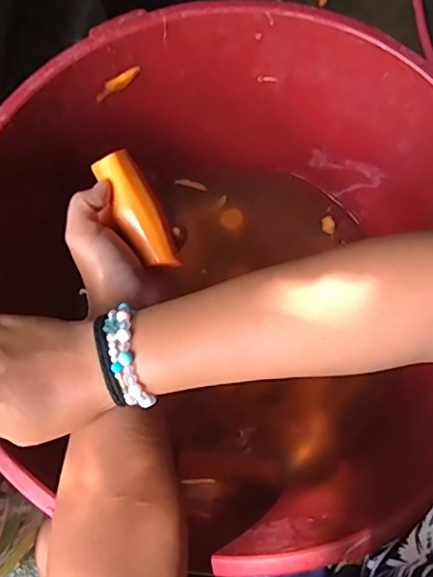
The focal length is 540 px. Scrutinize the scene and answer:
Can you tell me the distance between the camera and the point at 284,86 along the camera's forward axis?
21.54 inches

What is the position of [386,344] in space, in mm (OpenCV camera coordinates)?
(90, 30, 283)

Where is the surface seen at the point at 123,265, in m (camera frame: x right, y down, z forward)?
(-0.064, -0.015, 0.370)

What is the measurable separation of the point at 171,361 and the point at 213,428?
338 millimetres

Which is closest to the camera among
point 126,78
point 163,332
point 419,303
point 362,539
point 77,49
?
point 419,303

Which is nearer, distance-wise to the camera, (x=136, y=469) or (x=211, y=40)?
(x=136, y=469)

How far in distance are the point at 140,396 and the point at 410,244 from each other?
16.6cm

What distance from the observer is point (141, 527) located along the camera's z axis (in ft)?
0.946

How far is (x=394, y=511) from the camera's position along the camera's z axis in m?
0.353

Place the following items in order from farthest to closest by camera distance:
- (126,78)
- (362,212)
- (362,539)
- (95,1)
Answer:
(95,1) → (362,212) → (126,78) → (362,539)

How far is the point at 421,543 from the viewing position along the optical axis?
277 millimetres

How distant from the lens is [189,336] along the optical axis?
0.294m

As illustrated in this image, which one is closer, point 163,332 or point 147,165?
point 163,332

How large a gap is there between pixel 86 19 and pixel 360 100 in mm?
546

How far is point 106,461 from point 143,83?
0.355 meters

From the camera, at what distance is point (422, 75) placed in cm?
44.5

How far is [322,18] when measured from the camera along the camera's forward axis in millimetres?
455

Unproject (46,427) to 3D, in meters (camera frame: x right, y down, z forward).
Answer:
(-0.095, 0.079, 0.299)

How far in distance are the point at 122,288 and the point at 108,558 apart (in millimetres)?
168

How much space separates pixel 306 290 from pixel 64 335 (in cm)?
14.0

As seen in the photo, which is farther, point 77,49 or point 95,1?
point 95,1

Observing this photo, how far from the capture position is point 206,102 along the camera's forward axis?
22.69 inches

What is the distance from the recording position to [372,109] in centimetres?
51.7
